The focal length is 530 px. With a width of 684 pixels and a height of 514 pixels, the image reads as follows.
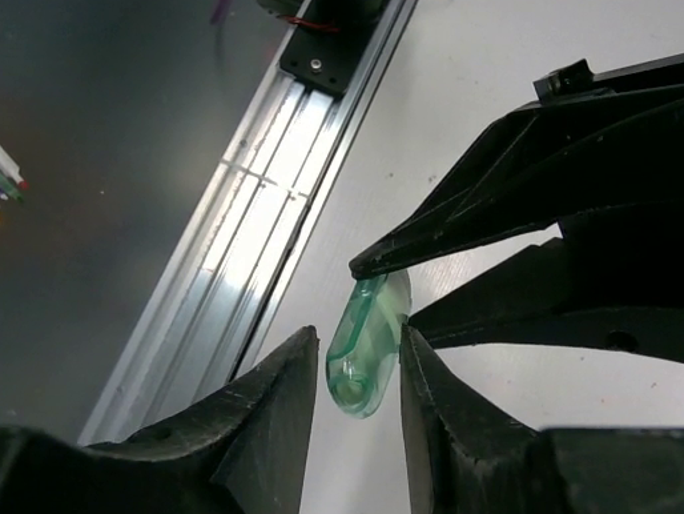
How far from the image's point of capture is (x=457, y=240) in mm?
154

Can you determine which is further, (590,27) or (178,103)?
(590,27)

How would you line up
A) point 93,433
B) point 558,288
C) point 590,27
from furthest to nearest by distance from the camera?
point 590,27, point 93,433, point 558,288

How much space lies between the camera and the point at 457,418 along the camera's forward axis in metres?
0.082

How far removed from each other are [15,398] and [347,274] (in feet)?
0.959

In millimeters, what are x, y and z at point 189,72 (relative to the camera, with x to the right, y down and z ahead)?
(-144, -175, 511)

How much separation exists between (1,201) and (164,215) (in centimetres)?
13.6

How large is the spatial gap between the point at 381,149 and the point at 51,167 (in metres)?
0.299

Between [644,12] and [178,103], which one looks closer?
[178,103]

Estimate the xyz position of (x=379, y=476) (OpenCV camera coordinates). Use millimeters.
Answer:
(33, 188, 441)

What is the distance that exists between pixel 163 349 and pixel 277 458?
0.382 metres

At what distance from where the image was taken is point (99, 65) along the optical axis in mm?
505

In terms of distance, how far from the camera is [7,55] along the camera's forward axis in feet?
1.641

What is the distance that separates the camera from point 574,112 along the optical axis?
0.474ft

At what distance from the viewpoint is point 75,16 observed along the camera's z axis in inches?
20.24

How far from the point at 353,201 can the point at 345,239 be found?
3.7cm

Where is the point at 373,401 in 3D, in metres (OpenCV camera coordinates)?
(0.009, 0.039, 0.140)

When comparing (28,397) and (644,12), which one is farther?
(644,12)

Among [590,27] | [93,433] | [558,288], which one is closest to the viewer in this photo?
[558,288]

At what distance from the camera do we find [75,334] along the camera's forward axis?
0.449 metres

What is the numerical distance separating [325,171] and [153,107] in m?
0.169

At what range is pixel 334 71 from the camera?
515mm

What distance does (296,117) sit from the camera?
0.510 metres
